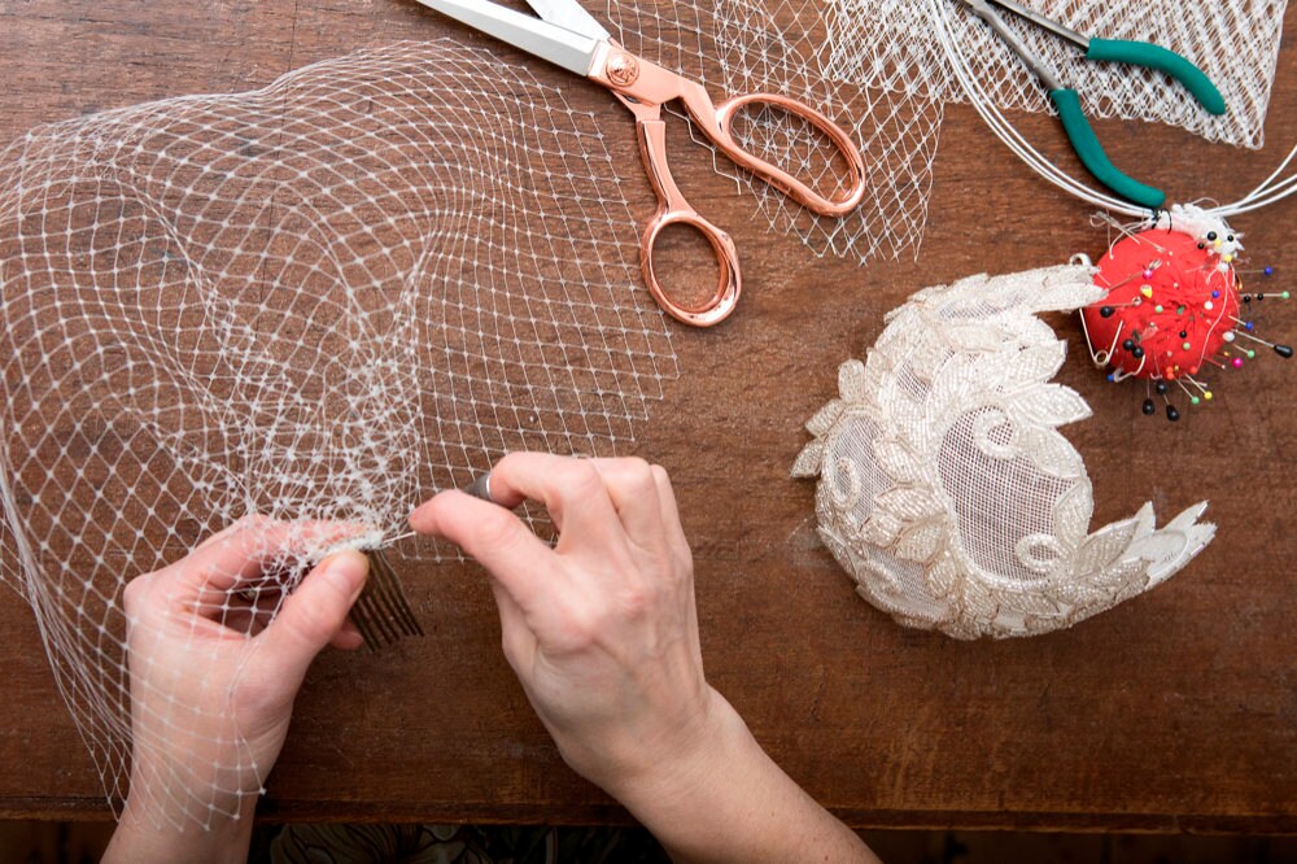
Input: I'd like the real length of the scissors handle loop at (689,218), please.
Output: about 4 inches
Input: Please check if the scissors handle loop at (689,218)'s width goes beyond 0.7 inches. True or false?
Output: true
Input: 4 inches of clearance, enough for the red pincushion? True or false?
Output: true
